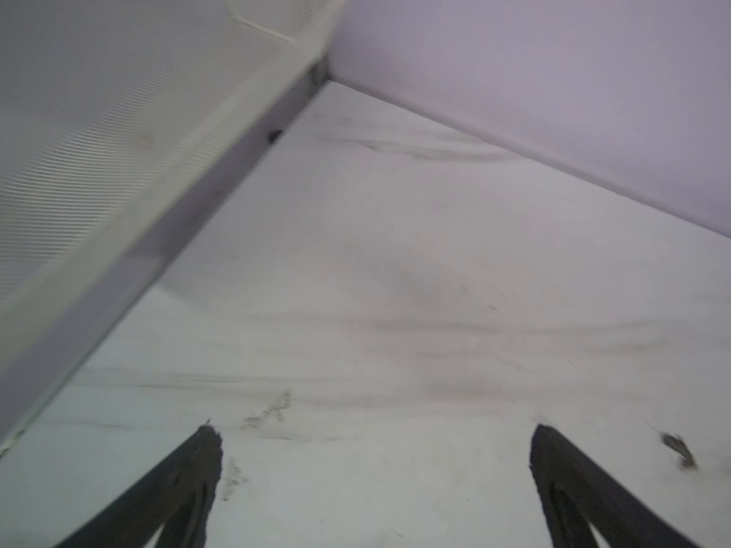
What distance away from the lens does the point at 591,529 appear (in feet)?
0.254

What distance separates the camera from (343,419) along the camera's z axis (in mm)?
282

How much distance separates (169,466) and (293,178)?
36.3 cm

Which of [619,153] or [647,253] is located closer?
[647,253]

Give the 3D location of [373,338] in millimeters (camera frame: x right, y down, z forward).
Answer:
(9, 60, 314)

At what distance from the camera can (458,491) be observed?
25.8 cm

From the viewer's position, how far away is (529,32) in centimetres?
34.5

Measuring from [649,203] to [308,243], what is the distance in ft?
1.524

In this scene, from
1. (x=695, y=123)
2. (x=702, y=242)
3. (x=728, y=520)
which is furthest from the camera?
(x=702, y=242)

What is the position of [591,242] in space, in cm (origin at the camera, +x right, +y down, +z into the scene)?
(27.5, -3.6, 36.3)

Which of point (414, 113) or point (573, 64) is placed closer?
point (573, 64)

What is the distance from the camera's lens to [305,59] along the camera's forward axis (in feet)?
0.821

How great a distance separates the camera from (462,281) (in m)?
0.341

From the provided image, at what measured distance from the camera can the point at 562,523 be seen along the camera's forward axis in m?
0.080

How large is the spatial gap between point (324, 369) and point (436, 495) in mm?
138

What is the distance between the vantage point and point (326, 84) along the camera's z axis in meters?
0.485

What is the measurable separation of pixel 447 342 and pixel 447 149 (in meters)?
0.257

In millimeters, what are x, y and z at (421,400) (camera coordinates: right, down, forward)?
(53, 111, 289)

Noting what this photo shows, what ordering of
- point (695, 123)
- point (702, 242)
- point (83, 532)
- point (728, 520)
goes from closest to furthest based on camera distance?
point (83, 532) → point (728, 520) → point (695, 123) → point (702, 242)

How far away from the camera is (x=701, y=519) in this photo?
0.249m

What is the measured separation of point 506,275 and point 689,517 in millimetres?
239

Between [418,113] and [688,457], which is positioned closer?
[688,457]

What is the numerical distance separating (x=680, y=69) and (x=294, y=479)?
52.7cm
